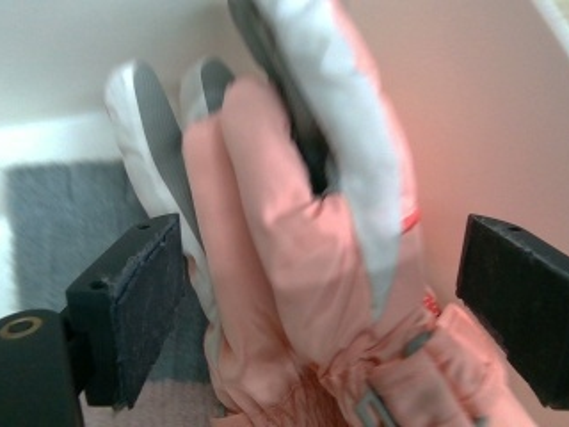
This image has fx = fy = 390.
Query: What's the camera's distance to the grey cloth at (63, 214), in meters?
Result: 0.188
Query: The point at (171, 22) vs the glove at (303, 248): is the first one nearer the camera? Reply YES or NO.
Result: NO
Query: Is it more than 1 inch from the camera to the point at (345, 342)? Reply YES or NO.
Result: YES
